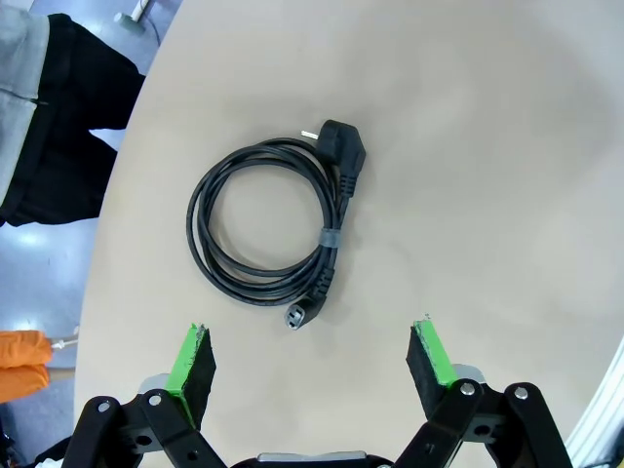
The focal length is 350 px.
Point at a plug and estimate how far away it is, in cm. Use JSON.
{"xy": [341, 150], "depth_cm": 28.2}
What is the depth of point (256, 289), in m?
0.324
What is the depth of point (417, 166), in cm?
29.4
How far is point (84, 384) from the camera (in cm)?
41.0
